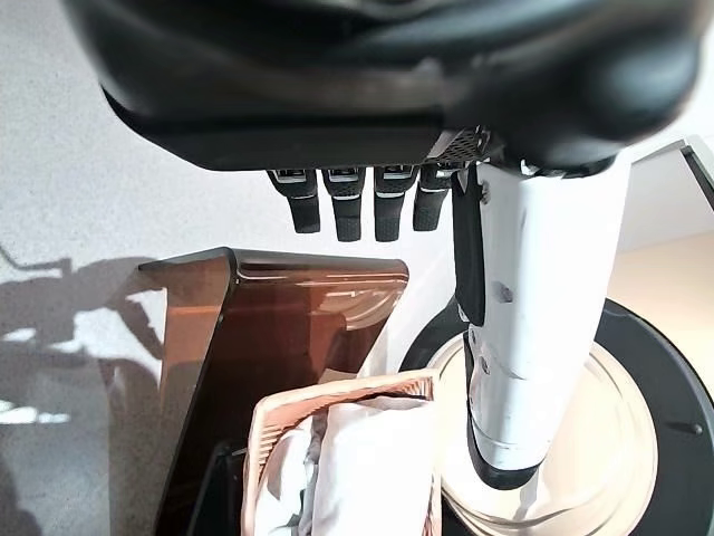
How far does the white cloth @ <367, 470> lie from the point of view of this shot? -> approximately 30.1 cm
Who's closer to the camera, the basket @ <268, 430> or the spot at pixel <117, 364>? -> the basket @ <268, 430>
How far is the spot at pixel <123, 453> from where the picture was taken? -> approximately 49.8 cm
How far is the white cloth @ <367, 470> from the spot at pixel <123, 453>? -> approximately 40.3 cm
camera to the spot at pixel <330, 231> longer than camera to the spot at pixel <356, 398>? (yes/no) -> yes
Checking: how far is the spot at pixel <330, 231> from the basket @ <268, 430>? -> approximately 61.7 cm
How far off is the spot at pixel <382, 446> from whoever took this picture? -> approximately 30.9 cm
